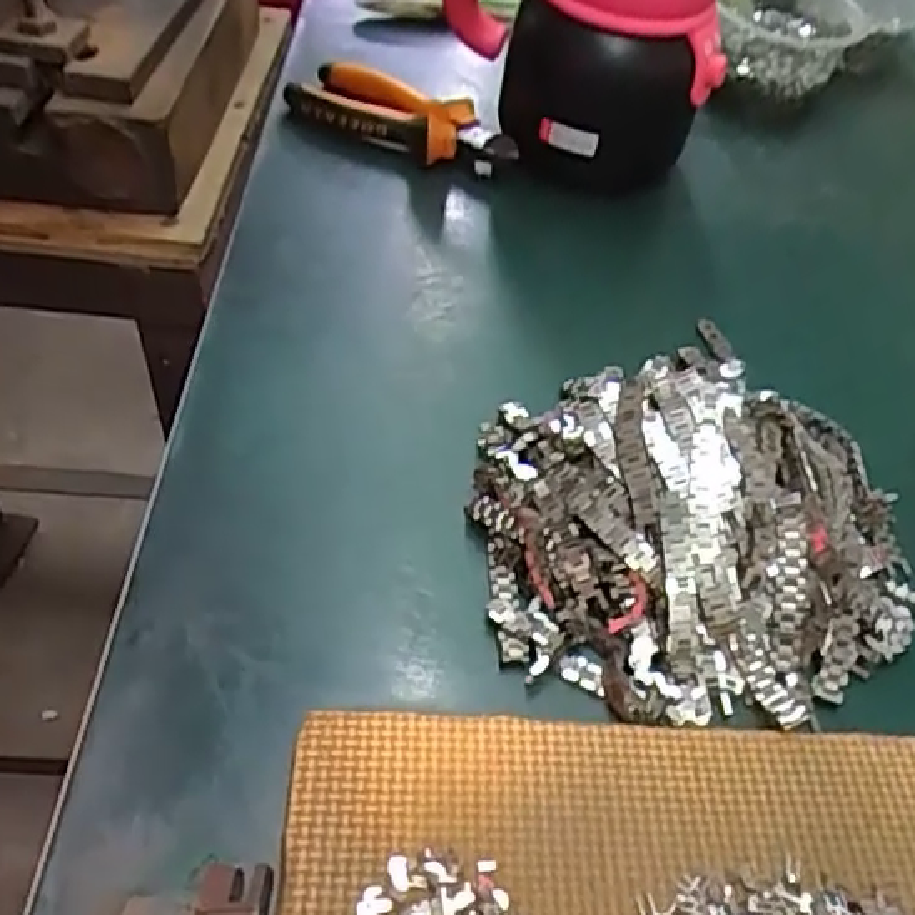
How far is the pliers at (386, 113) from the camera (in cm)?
59.8
